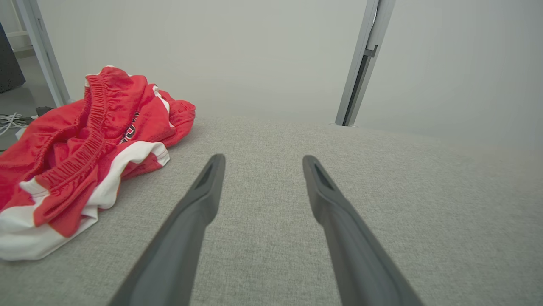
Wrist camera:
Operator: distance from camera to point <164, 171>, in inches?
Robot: 10.2 in
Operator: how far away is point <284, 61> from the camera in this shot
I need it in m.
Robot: 0.642 m
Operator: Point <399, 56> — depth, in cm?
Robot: 61.6 cm
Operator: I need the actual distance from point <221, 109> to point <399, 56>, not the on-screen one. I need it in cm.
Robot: 59.3 cm
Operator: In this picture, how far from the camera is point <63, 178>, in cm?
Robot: 17.2 cm
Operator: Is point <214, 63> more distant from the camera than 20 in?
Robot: Yes
